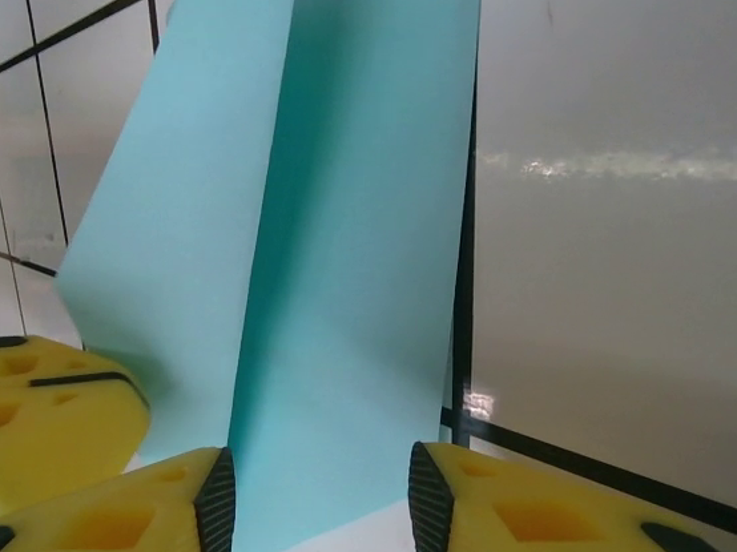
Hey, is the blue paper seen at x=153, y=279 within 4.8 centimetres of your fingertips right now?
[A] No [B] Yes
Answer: [A] No
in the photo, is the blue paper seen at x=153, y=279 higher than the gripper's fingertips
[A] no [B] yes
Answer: [B] yes
